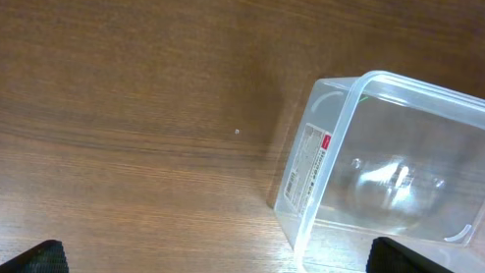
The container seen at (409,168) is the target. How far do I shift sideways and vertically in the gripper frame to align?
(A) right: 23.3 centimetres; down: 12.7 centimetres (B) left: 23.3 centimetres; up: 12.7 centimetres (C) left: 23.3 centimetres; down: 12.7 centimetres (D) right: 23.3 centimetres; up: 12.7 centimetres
(A) right: 23.3 centimetres; down: 12.7 centimetres
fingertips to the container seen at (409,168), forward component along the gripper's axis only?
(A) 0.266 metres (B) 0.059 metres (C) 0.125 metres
(A) 0.266 metres
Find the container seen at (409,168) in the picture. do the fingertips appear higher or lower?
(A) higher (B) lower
(B) lower
